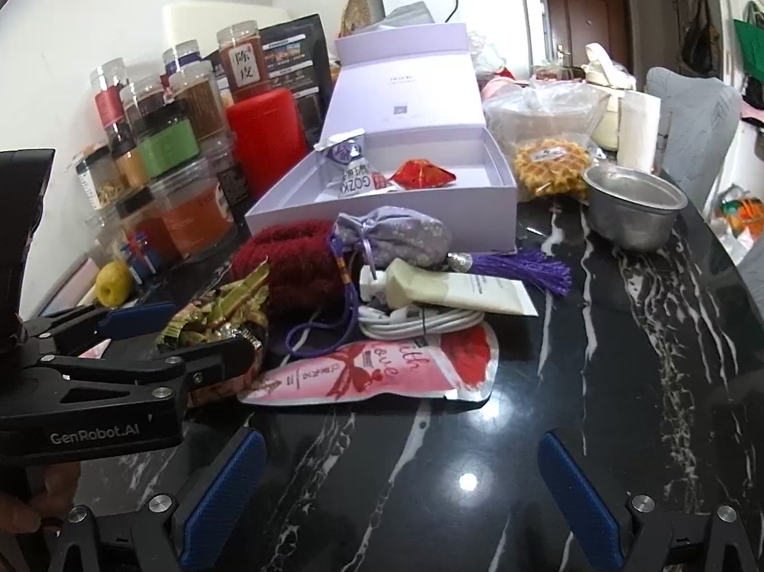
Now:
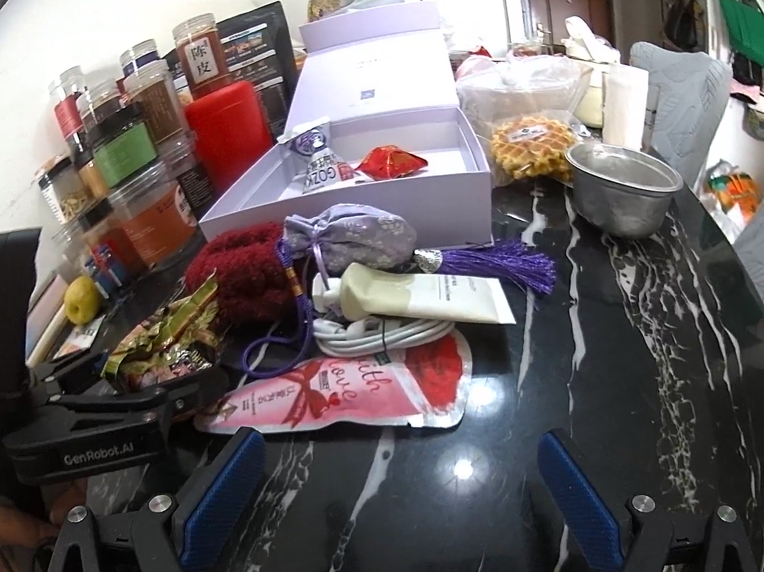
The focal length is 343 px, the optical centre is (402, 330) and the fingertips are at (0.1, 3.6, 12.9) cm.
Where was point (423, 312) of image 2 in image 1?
[460, 302]
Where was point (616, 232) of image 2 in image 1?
[626, 245]
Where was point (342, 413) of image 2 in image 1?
[385, 387]
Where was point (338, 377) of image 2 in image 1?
[380, 357]
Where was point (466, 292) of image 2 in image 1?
[495, 288]
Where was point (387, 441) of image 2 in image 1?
[424, 413]
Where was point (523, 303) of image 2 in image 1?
[543, 303]
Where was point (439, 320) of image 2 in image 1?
[473, 310]
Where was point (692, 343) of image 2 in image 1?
[691, 343]
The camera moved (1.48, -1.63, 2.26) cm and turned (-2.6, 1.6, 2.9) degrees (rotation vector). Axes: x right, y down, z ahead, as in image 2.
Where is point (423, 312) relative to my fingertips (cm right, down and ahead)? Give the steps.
Same point in image 1: (460, 302)
Lens distortion: small
Without the rotation = (460, 302) rotated by (2.6, -1.6, -2.9) degrees = (449, 284)
Disparity in y = 284 - 312 = -28 px
Pixels from centre = 284 - 330 = -46 px
Depth = (focal length * move down - pixels from centre * move ahead) / disparity = (343 * (-1.63) - (-46) * 2.26) / (-28) = (-559.09 - (-103.96)) / (-28) = -455.13 / (-28) = 16.3 cm
Right of the camera = (x - centre x) * depth / focal length = (423 - 402) * 16.3 / 343 = 1.0 cm
Down from the camera = (y - centre y) * depth / focal length = (312 - 330) * 16.3 / 343 = -0.9 cm
Offset = (right, down, depth) - fingertips = (1.0, -0.9, 16.3) - (0.1, 3.6, 12.9) = (0.9, -4.5, 3.4) cm
Would closing now pinch that exact spot? no
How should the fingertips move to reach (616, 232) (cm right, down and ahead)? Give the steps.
Same point in image 1: (626, 245)
Lens distortion: too large to triangulate
Estimated depth: about 20.9 cm
Right of the camera: about 15.8 cm
Down from the camera: about -7.2 cm
Offset = (right, down, depth) - fingertips = (15.8, -7.2, 20.9) - (0.1, 3.6, 12.9) = (15.7, -10.8, 8.0) cm
Would closing now pinch that exact spot? no
